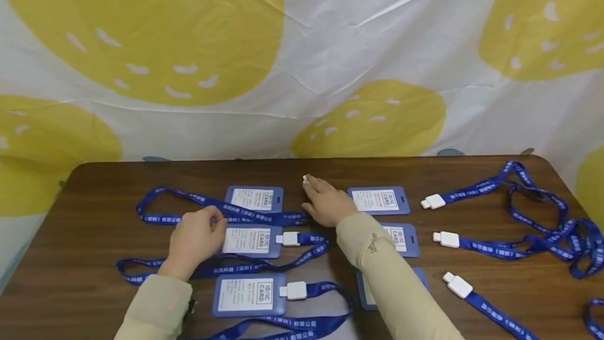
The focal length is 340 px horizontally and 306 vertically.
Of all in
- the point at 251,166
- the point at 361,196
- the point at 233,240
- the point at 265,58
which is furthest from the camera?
the point at 251,166

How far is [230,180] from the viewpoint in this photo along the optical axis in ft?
2.253

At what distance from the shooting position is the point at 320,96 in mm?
509

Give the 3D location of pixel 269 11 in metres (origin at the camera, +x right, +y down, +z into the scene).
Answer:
(-0.039, -0.211, 0.392)

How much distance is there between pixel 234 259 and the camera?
0.563 metres

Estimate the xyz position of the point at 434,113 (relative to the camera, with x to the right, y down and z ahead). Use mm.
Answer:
(244, -115, 616)

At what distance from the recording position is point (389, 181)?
686 mm

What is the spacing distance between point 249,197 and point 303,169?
0.135m

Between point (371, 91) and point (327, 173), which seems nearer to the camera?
point (371, 91)

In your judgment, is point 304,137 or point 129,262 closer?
point 129,262

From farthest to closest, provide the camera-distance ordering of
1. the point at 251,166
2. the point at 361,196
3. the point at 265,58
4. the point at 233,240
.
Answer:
the point at 251,166, the point at 361,196, the point at 233,240, the point at 265,58

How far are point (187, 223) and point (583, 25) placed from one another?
64.6cm

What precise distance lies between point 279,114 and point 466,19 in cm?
30.3

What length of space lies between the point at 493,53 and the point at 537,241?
35.5cm

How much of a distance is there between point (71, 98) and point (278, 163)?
39.1 cm

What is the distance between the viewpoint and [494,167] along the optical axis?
0.704 metres

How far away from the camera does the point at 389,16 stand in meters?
0.405

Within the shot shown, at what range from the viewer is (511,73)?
54.0 centimetres

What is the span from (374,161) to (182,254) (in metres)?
0.445

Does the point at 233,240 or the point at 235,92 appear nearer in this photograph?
the point at 235,92

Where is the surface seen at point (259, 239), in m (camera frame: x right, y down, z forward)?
(-0.074, 0.131, 0.590)

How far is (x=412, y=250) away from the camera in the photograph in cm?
58.4

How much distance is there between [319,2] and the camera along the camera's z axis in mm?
395
